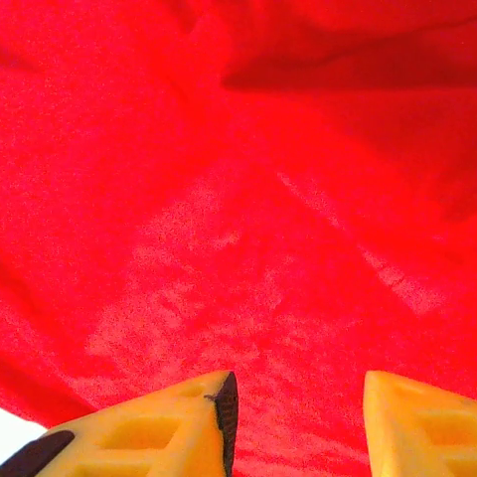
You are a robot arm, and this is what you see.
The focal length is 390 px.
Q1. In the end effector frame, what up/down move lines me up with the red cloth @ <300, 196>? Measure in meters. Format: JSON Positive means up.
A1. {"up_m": 0.023}

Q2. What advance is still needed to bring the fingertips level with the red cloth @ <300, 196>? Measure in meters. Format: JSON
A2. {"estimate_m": 0.074}

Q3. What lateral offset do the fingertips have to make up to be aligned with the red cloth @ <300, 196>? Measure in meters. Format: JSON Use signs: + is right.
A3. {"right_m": 0.001}

